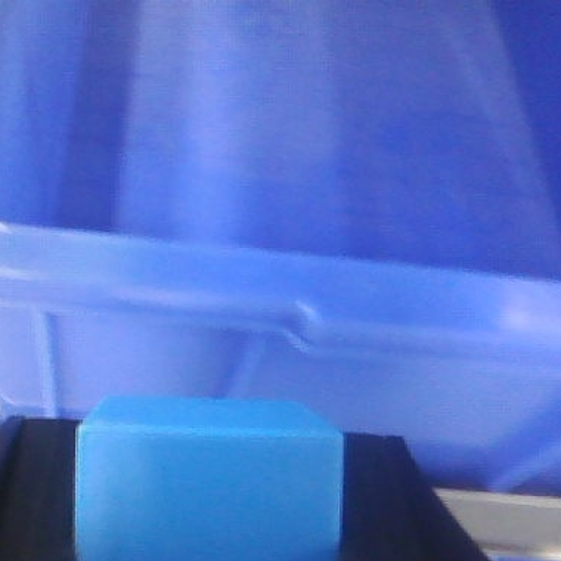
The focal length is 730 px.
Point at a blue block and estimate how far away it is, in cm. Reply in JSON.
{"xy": [208, 498], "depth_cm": 9.7}
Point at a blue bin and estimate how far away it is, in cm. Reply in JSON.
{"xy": [389, 214], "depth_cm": 44.8}
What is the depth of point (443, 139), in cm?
49.0
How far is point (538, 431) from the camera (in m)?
0.30
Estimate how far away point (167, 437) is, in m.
0.10
